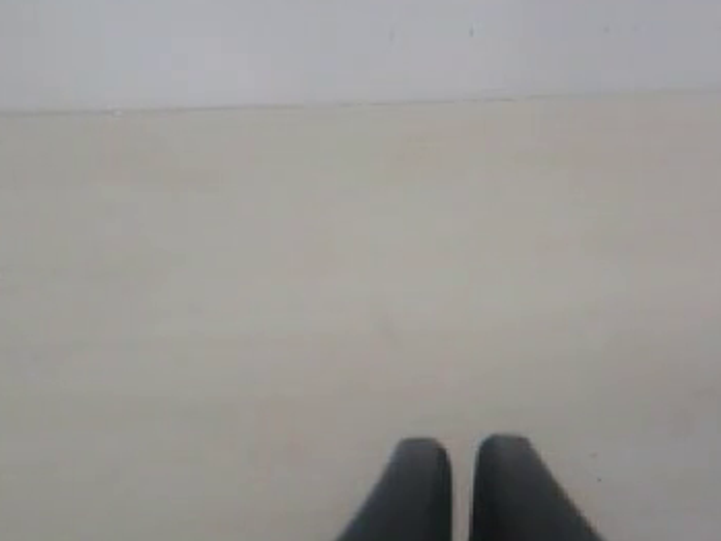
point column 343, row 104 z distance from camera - 27 in.
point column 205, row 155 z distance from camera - 25 in.
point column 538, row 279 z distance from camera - 20 in.
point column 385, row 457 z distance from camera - 16 in.
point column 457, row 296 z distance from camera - 19 in.
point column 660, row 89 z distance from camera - 28 in.
